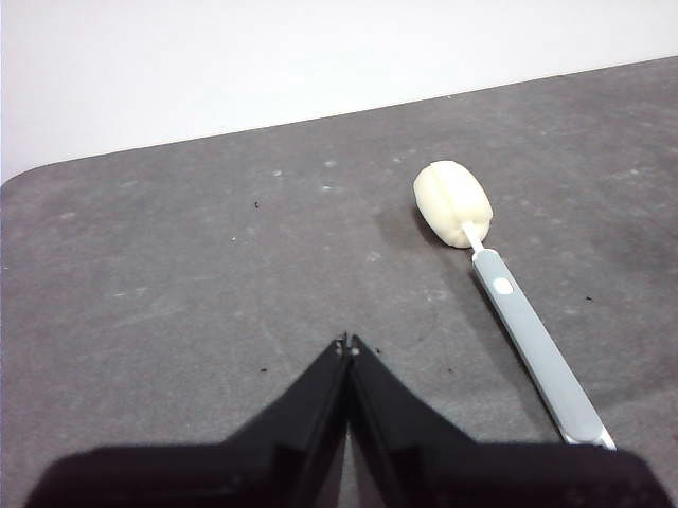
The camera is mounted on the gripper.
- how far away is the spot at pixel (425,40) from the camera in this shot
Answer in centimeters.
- roughly 71.7 cm
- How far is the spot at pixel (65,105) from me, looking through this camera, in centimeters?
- roughly 66.1 cm
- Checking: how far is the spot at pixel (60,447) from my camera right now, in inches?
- roughly 10.7 in
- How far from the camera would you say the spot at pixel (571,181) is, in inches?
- roughly 18.6 in
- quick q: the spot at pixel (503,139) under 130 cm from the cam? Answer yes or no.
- yes
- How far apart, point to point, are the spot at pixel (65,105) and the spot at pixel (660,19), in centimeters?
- roughly 91.7 cm
